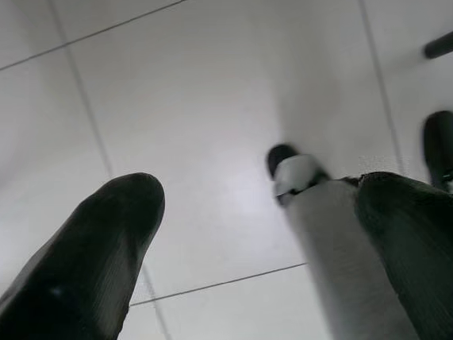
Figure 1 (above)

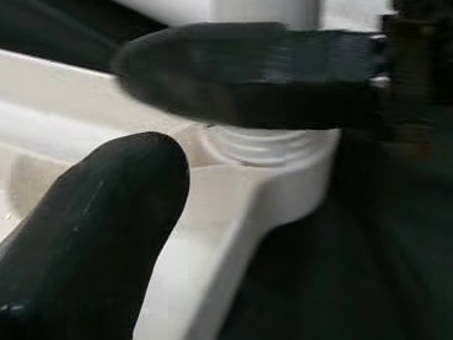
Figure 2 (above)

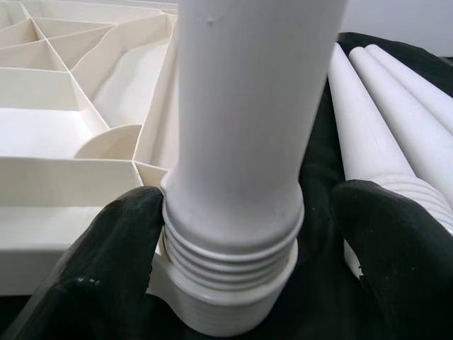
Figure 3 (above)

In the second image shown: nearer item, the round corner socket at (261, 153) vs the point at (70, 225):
point at (70, 225)
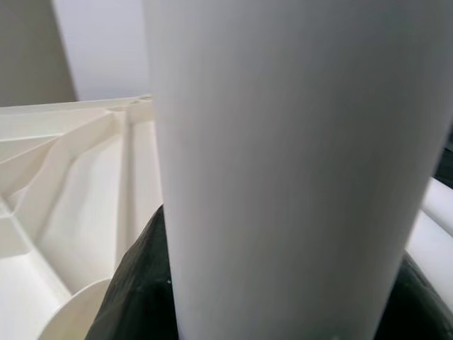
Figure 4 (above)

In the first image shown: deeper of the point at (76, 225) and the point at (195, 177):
point at (195, 177)
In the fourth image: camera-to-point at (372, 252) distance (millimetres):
56
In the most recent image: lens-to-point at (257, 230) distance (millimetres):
52
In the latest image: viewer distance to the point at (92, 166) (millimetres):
344
